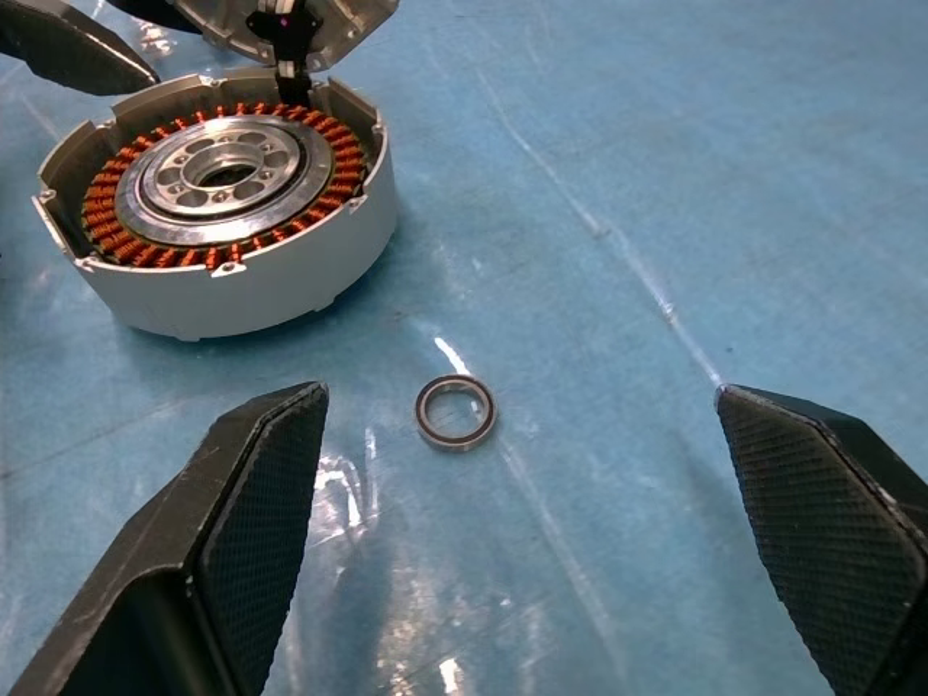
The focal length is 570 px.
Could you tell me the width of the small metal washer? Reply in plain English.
Maybe 20 mm.
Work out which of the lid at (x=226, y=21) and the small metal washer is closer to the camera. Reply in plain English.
The small metal washer sits closer.
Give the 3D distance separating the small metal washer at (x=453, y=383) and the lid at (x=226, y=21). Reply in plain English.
About 134 mm apart.
